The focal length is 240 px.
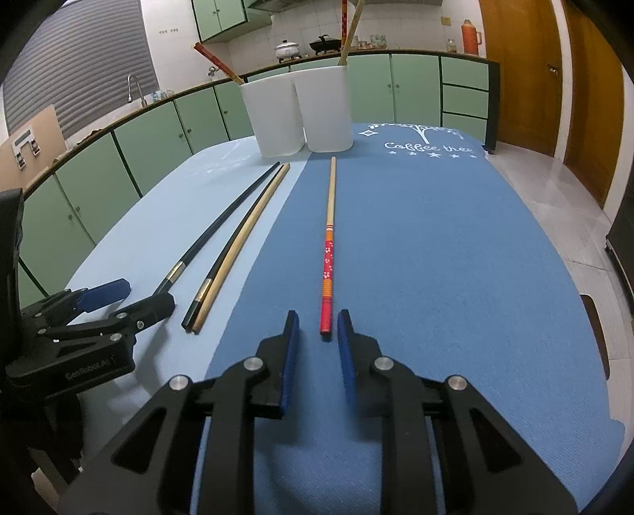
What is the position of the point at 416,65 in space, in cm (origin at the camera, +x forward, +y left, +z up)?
(121.9, -70.4, 139.2)

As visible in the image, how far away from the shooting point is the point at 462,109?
131.8 cm

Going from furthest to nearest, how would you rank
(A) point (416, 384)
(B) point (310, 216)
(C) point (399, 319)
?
(B) point (310, 216) > (C) point (399, 319) > (A) point (416, 384)

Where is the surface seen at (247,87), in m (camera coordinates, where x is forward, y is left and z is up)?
(0.257, 0.095, 0.230)

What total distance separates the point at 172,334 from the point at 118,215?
1474mm

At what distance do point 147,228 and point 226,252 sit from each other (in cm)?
17.2

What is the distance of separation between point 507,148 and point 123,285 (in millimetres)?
2581

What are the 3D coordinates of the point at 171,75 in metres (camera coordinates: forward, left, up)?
(1.465, 1.376, 1.725)

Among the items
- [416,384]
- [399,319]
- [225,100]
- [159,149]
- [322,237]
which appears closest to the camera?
[416,384]

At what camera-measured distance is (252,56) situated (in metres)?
1.94

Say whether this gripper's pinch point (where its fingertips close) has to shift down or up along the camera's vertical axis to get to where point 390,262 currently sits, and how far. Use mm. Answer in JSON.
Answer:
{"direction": "up", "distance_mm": 35}

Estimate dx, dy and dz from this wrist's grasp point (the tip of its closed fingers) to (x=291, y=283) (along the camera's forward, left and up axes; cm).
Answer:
(2.5, 1.8, 2.1)

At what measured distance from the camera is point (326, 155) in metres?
0.31

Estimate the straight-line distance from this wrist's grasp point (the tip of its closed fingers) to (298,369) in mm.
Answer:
27

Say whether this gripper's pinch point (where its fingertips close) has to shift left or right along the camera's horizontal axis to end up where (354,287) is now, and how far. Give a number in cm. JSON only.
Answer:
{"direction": "right", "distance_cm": 2.0}

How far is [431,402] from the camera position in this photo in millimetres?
61

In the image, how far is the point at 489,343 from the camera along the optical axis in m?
0.10

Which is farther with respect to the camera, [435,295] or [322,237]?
[322,237]

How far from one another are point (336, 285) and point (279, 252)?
54mm

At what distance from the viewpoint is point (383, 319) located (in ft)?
0.41

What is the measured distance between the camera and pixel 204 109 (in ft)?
4.72

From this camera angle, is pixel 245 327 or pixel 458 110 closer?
pixel 245 327

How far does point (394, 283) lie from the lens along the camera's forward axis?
0.14m

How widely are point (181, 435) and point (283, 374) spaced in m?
0.04

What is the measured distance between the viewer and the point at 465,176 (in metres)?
0.22

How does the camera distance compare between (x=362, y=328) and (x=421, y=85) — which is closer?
(x=362, y=328)

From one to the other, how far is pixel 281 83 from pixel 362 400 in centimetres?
33.5
